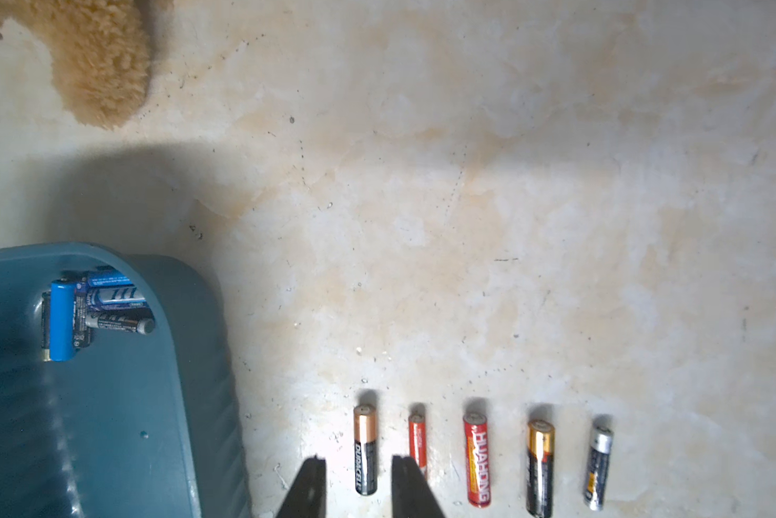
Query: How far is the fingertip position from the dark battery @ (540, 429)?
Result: 14.9 centimetres
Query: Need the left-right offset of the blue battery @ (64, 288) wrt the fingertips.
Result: left by 18.1 centimetres
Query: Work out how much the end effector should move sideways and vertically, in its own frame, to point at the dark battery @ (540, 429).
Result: right by 10.5 centimetres; down by 6.9 centimetres
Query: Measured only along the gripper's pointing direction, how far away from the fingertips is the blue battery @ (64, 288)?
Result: 13.4 centimetres
